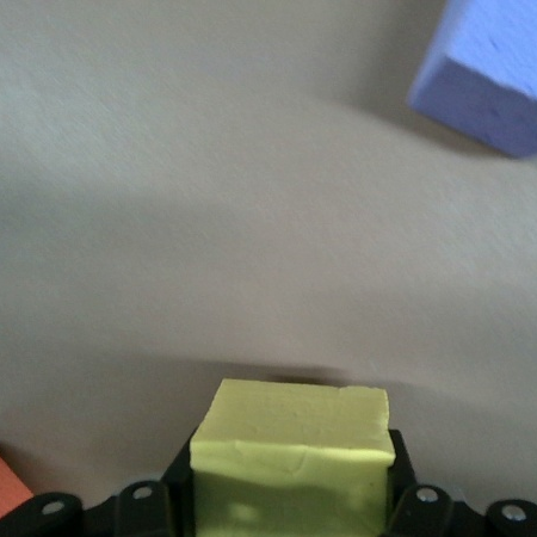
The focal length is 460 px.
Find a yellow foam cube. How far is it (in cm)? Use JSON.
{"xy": [291, 458], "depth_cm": 12.8}
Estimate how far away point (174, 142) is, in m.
0.20
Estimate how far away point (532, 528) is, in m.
0.10
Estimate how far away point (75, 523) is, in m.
0.11
